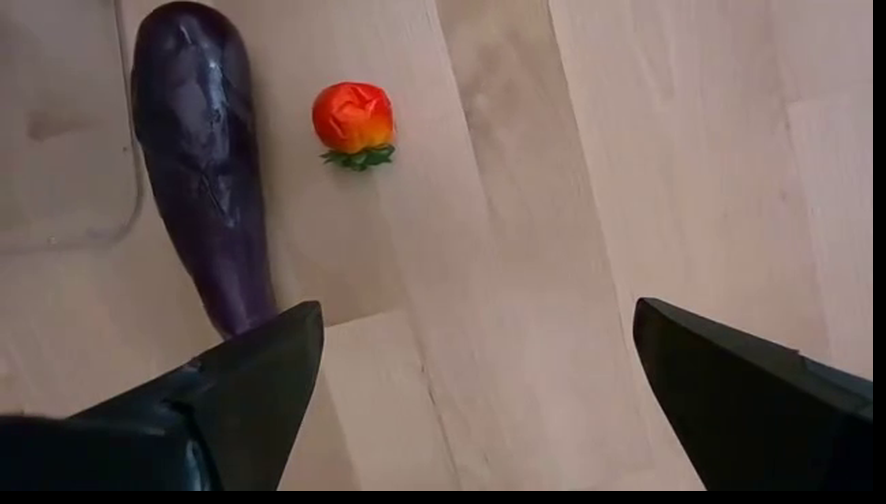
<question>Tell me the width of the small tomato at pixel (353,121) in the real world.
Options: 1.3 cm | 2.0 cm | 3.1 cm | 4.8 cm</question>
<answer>3.1 cm</answer>
